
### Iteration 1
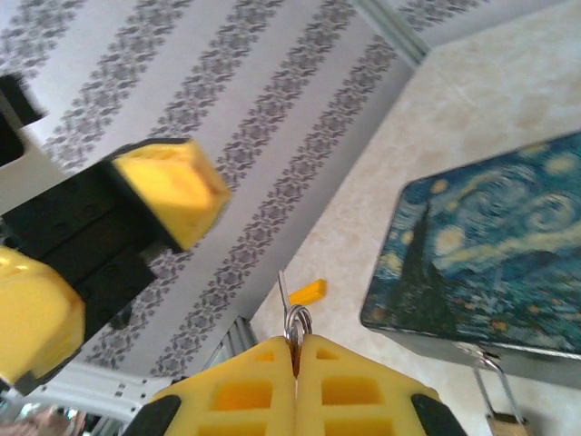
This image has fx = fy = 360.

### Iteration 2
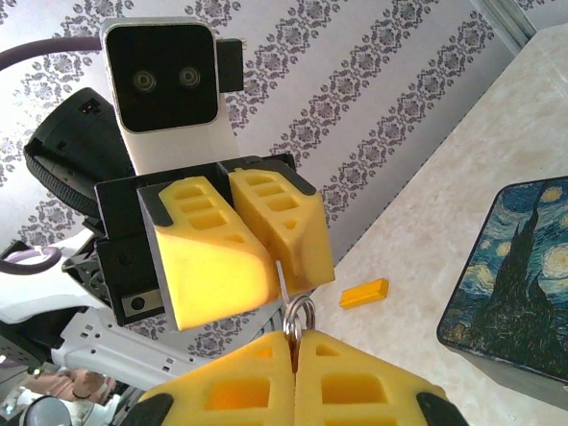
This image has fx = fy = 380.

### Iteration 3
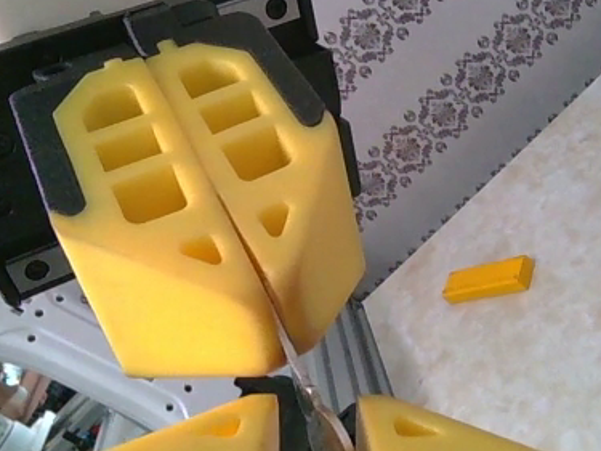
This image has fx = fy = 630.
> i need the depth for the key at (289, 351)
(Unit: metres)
0.096
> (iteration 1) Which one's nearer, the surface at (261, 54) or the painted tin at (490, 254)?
painted tin at (490, 254)
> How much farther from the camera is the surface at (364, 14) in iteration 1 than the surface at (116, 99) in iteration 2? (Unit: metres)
0.610
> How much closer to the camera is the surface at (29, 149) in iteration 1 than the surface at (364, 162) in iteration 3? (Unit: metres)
0.587
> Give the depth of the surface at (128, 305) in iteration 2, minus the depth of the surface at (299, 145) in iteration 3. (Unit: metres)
0.064
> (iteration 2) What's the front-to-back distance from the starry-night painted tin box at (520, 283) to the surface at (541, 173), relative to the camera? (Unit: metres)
0.167
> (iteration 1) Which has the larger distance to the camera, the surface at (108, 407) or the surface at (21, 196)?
surface at (108, 407)
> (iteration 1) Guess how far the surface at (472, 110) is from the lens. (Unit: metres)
0.537
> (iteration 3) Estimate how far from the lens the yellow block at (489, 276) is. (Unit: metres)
0.572
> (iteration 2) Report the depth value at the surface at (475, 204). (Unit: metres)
0.532
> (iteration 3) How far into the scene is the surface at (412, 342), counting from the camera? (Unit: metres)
0.623
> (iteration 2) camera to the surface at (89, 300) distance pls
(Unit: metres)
0.327
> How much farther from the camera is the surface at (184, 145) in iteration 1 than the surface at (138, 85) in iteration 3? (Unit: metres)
0.046
